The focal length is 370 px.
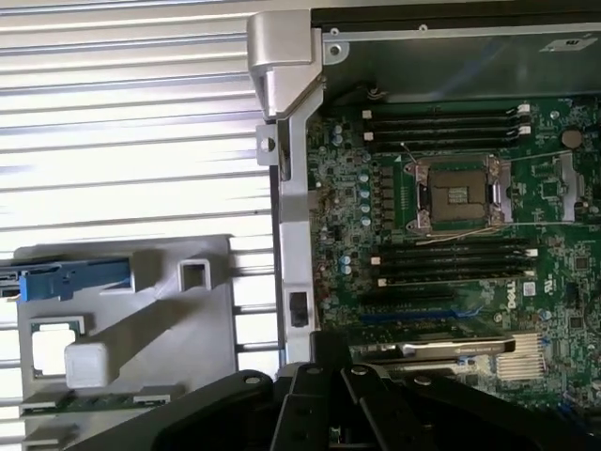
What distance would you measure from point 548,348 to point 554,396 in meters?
0.048

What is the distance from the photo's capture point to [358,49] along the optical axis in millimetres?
220

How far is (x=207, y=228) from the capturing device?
37.6cm

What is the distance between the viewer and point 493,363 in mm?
360

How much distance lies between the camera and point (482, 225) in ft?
1.171

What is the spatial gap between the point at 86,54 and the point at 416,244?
37.9cm

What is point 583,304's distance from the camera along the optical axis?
362 millimetres

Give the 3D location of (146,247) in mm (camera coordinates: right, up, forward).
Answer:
(-156, -18, 373)

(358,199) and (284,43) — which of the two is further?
(358,199)

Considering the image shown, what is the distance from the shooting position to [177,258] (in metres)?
0.373

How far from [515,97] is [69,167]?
44.7cm

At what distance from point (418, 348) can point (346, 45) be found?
22.5 cm

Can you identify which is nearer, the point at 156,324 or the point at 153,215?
the point at 156,324

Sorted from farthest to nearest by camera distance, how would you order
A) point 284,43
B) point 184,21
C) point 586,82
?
1. point 184,21
2. point 586,82
3. point 284,43

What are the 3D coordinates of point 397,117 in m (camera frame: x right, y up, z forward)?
(0.094, 0.107, 0.353)

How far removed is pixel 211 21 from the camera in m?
0.371

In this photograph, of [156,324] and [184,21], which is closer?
[156,324]

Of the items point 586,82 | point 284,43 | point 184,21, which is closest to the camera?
point 284,43

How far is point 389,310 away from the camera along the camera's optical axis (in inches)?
14.22

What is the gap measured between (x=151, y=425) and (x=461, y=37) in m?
0.235

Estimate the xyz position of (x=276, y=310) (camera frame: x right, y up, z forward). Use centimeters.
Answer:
(-2.4, -8.2, 37.7)

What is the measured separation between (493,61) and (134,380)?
424mm

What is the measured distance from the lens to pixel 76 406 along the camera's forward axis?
354 mm
